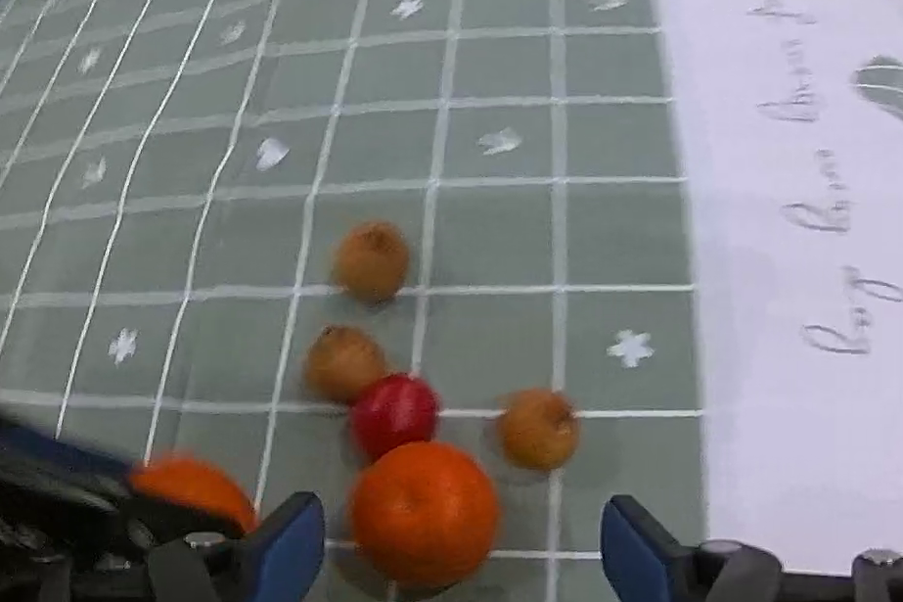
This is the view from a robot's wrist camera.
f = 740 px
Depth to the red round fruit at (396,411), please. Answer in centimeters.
22.6 centimeters
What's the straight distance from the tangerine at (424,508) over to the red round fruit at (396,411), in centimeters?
3.9 centimeters
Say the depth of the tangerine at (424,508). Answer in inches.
7.8 inches
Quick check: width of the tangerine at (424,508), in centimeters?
4.2 centimeters
